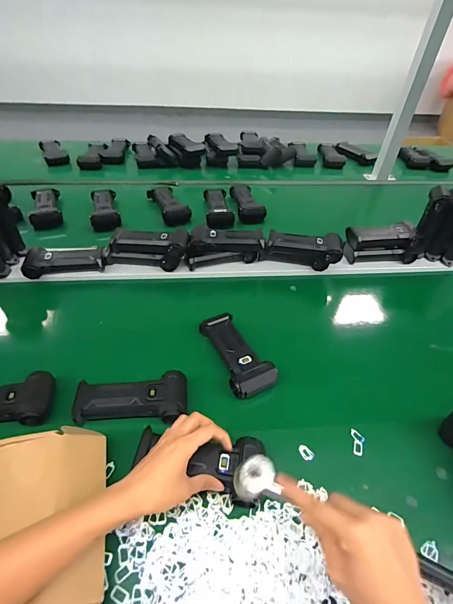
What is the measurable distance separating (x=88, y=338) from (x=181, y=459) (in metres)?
0.576

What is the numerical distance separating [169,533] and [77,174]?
1.109 metres

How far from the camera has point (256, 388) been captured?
49.4 centimetres

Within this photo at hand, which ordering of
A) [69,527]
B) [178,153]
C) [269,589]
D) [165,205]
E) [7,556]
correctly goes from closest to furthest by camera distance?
[7,556] < [69,527] < [269,589] < [165,205] < [178,153]

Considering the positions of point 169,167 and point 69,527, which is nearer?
point 69,527

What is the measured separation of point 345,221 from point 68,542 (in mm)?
1189

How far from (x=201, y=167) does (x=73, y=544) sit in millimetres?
1095

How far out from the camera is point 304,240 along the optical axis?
705mm

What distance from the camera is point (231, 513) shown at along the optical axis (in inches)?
15.17

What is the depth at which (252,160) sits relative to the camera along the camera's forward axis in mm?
1129

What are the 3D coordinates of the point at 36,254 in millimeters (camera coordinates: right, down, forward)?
(-388, -97, 672)

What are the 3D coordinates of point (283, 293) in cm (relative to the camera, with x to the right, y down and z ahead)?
(13.9, -2.0, 80.3)

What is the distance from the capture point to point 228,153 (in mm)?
1114

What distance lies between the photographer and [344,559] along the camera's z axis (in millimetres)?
280

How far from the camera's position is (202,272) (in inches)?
28.32

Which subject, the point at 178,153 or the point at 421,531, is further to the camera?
the point at 178,153

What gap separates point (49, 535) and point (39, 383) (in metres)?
0.230

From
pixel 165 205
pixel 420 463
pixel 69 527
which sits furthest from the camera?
pixel 165 205

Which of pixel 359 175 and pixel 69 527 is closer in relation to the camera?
pixel 69 527

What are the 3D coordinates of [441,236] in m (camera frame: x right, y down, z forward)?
(0.488, -0.148, 0.749)

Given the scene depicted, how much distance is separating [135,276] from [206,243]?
174 millimetres

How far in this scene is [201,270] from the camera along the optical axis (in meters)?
0.716

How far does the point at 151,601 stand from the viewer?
32.7 cm
